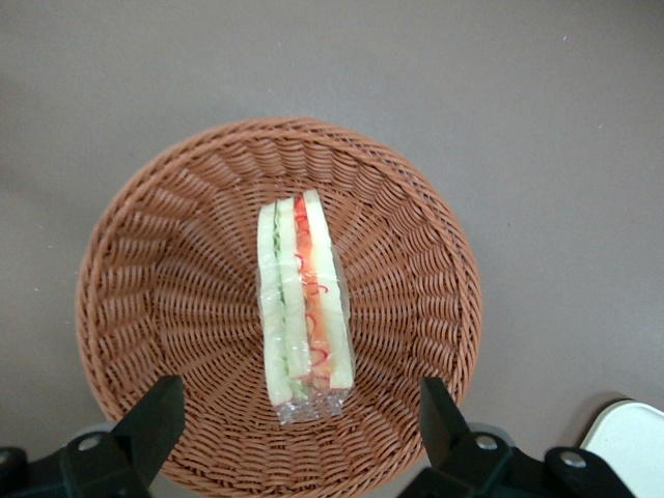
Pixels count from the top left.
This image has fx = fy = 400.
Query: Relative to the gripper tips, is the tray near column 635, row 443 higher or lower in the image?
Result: Lower
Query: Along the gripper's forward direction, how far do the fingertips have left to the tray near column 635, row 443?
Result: 183 millimeters
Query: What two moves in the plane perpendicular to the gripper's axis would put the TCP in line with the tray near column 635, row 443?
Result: Right by 291 millimeters, down by 155 millimeters
